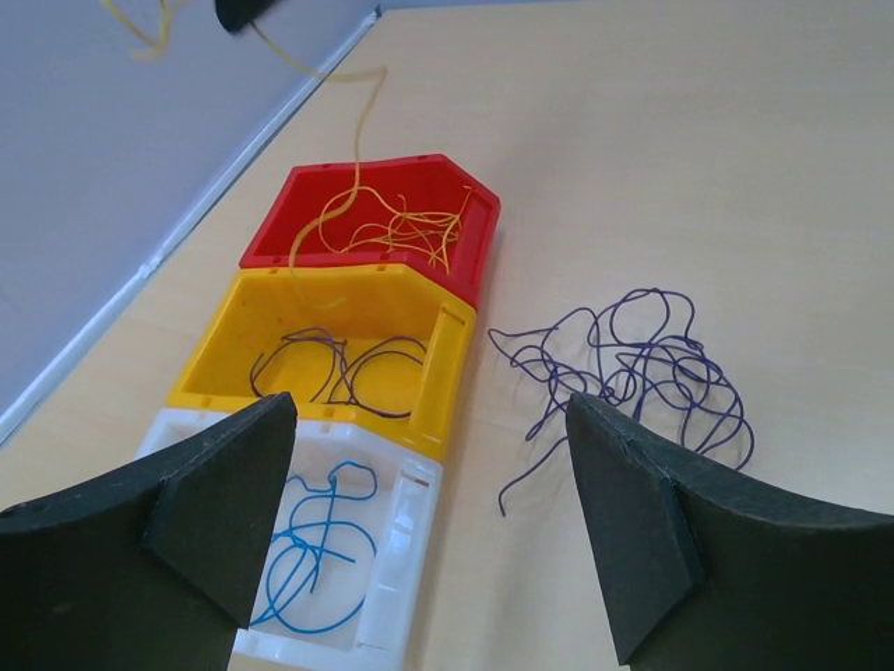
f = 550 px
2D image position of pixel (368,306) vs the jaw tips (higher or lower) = higher
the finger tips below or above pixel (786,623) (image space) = above
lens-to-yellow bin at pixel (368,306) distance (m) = 0.401
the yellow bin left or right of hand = left
